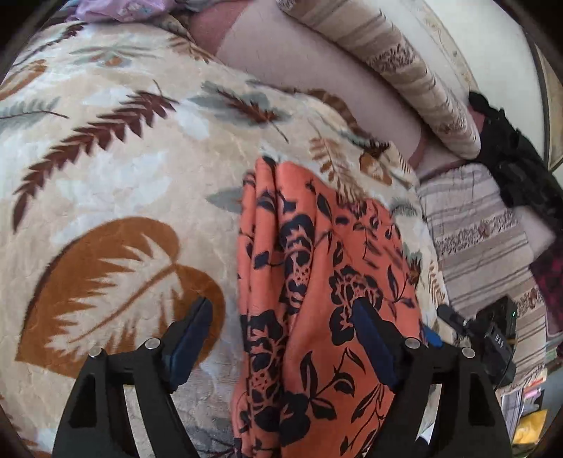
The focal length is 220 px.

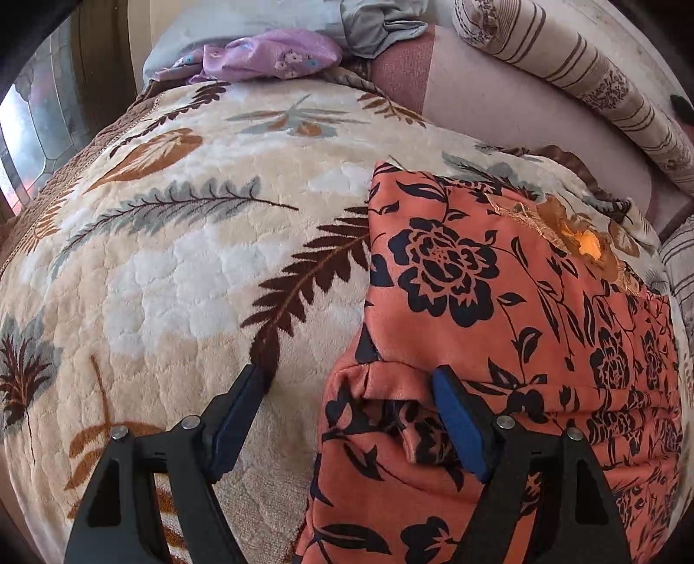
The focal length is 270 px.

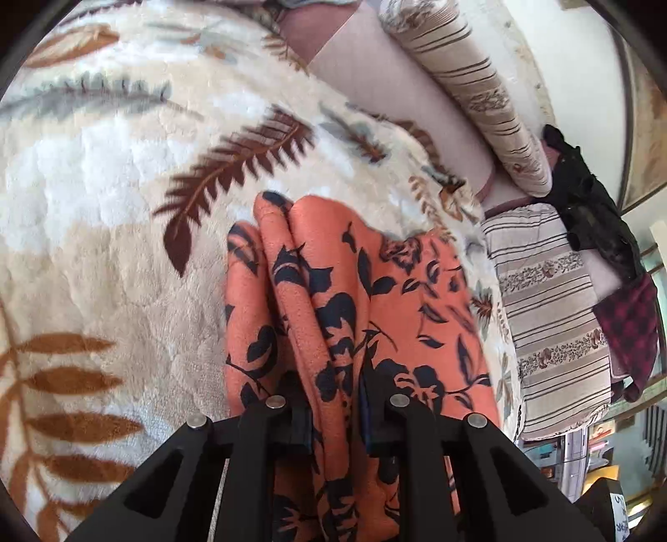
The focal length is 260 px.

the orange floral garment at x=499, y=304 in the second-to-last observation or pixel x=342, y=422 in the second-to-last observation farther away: the orange floral garment at x=499, y=304 in the second-to-last observation
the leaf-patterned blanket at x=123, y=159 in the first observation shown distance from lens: 5.4 in
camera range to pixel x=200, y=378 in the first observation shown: 4.4 in
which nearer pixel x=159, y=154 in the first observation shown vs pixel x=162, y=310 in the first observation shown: pixel x=162, y=310 in the first observation shown
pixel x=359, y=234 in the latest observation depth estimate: 5.3 in
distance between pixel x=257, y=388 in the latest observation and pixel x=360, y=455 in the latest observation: 1.9 in
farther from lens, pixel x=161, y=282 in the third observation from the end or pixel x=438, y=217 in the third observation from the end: pixel x=438, y=217 in the third observation from the end
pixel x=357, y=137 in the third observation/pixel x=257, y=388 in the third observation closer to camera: pixel x=257, y=388 in the third observation
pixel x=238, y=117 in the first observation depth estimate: 9.6 in
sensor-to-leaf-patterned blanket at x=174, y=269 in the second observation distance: 5.6 in
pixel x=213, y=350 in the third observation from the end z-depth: 5.0 in
